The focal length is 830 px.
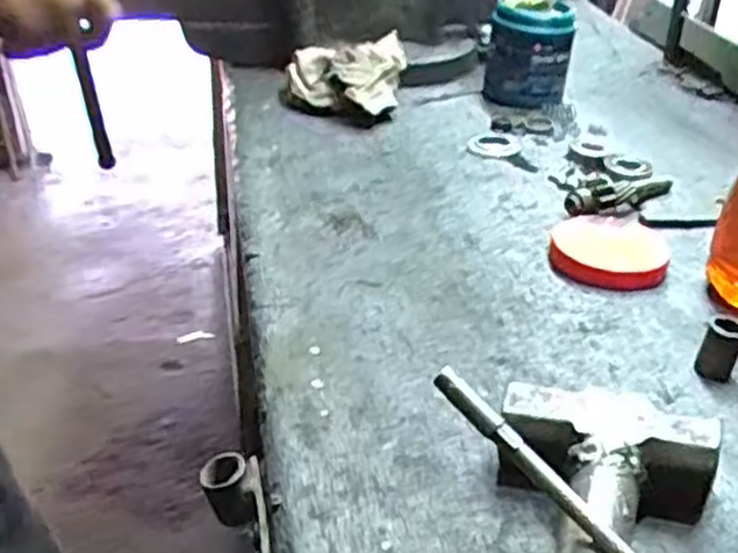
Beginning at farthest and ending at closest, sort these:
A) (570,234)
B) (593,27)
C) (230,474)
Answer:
(593,27) > (570,234) > (230,474)

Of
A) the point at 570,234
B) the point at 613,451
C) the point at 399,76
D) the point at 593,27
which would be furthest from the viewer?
the point at 593,27

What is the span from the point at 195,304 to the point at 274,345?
67.84 inches

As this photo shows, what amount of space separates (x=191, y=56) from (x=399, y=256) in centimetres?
198.1

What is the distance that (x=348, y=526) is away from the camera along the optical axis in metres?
0.400

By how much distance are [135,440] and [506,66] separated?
3.927ft

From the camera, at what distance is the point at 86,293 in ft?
7.431

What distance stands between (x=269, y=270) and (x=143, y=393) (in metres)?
1.368

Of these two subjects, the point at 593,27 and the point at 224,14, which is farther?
the point at 593,27

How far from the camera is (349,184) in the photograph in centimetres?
77.3

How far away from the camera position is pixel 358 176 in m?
0.783

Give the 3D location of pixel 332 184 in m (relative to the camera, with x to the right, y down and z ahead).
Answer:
(-0.032, -0.085, 0.777)

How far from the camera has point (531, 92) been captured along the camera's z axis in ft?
3.081

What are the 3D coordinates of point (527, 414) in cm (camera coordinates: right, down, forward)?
(8.2, 7.1, 41.8)

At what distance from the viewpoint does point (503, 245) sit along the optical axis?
661 millimetres

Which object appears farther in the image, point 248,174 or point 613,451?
point 248,174

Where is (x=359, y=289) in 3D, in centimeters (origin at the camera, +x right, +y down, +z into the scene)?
(-0.6, 1.0, 61.6)

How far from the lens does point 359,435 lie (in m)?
0.463

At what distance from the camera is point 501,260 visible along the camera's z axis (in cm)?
63.4

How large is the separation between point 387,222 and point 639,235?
212mm

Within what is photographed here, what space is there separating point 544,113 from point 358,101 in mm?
203

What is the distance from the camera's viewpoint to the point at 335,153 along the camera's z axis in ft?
2.772

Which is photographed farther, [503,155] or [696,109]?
[696,109]
